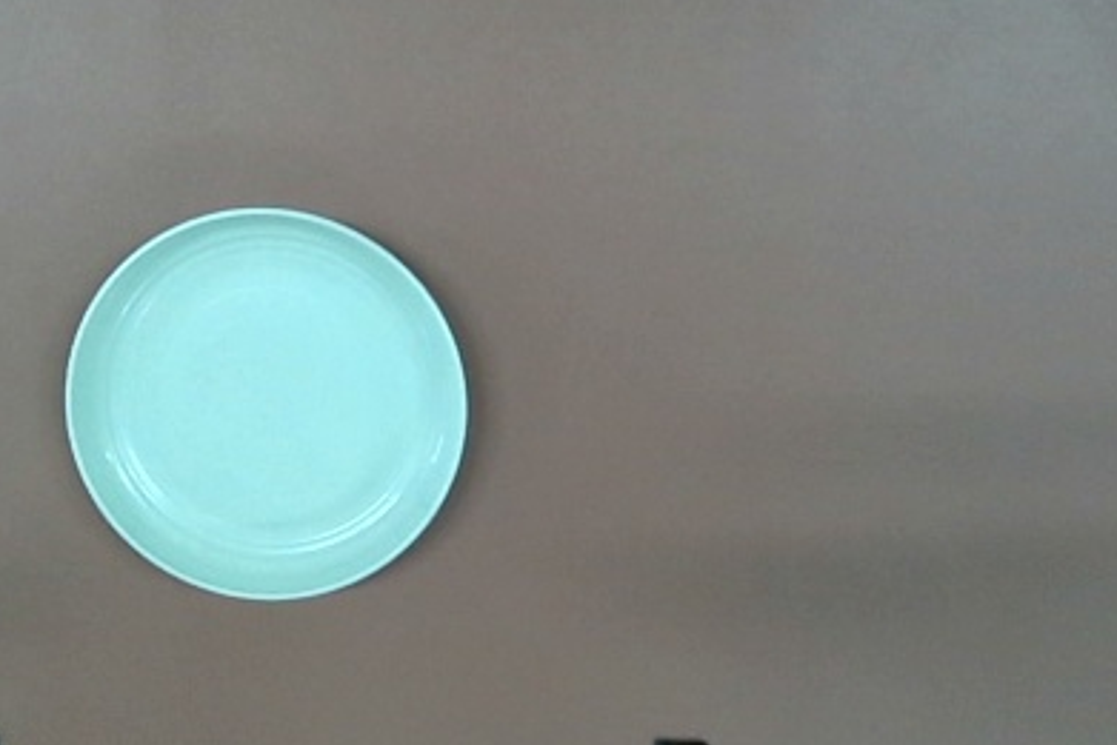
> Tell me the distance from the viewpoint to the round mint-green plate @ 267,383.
56 cm.
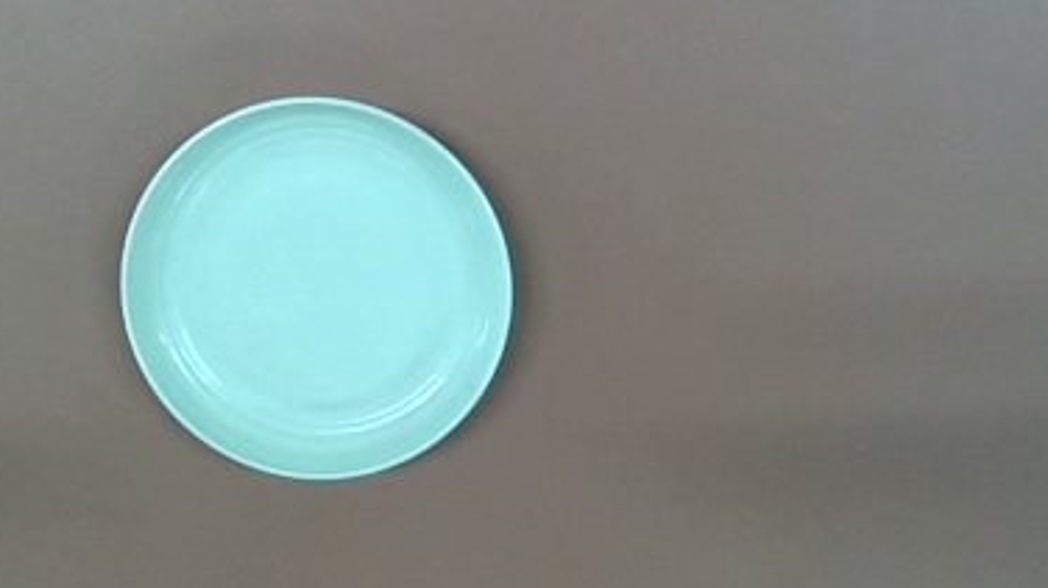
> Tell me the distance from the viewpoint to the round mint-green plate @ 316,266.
56 cm.
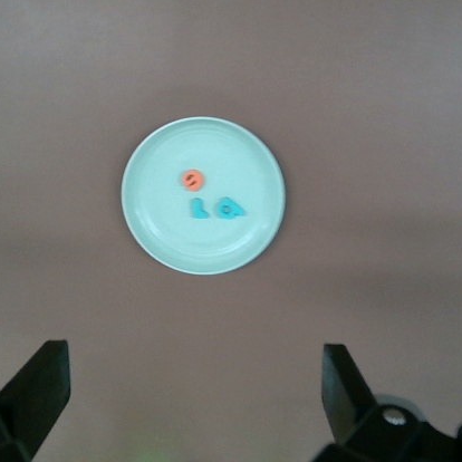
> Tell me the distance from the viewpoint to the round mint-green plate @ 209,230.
56 cm.
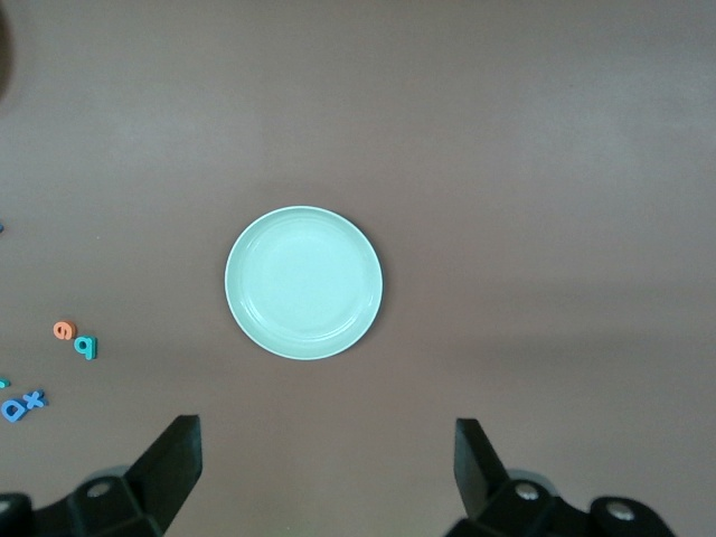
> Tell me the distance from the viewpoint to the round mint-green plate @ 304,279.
56 cm.
